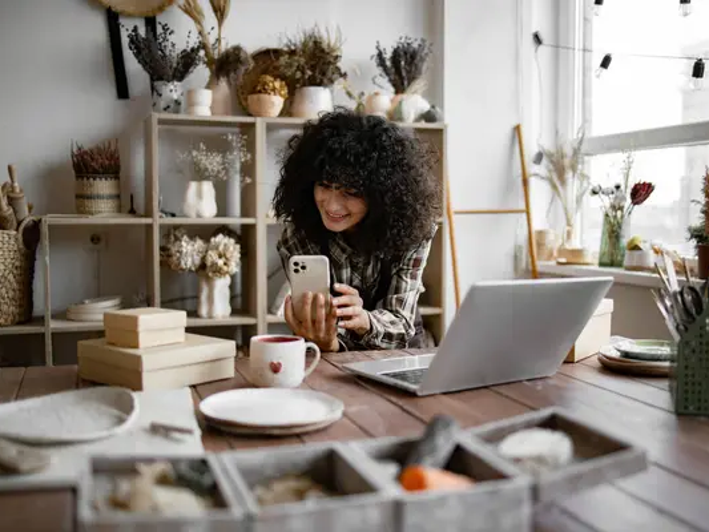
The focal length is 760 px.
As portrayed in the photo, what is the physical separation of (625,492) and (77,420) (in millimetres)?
731

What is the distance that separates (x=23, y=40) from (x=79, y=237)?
87 cm

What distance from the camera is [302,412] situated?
1.16 metres

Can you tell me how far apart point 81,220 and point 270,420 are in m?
2.21

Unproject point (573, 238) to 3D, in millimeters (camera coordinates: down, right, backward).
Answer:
(-139, 1115, -3853)

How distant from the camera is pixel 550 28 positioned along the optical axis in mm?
3933

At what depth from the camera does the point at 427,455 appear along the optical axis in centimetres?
80

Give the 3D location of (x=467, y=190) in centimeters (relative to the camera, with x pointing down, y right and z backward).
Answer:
(-38, 57, -383)

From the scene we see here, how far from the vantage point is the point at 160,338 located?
138cm

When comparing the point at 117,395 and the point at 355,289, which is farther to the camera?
the point at 355,289

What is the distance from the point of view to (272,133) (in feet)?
11.7

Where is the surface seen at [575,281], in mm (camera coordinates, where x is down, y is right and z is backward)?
(26, 382, -1310)

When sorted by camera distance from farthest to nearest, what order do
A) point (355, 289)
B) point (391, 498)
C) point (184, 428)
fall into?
point (355, 289) > point (184, 428) > point (391, 498)

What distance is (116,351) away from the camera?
1352mm

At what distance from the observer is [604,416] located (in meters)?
1.21

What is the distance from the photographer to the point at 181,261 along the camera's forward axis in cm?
314

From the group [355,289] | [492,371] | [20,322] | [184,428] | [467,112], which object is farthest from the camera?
[467,112]

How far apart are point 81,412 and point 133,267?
244 centimetres

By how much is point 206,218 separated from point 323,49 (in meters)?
0.89

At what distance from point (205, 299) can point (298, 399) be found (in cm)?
207

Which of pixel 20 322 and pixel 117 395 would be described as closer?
pixel 117 395

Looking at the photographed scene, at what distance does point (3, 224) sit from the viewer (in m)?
2.98

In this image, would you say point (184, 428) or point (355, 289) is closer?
point (184, 428)
